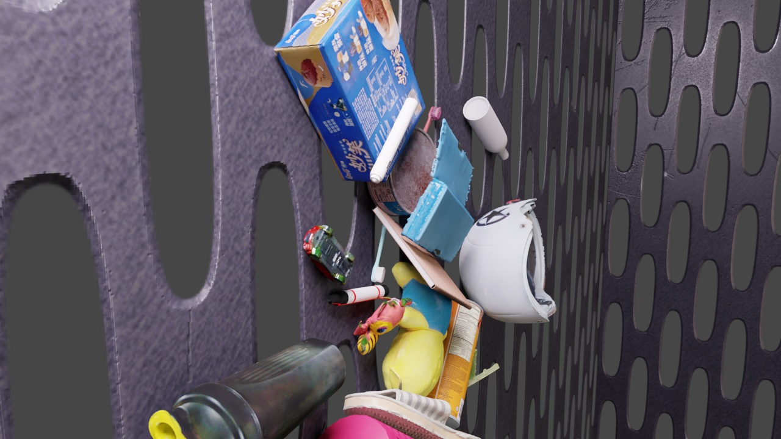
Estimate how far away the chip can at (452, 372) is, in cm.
98.8
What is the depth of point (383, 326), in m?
0.77
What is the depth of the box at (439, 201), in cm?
83.7
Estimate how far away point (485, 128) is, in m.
1.11
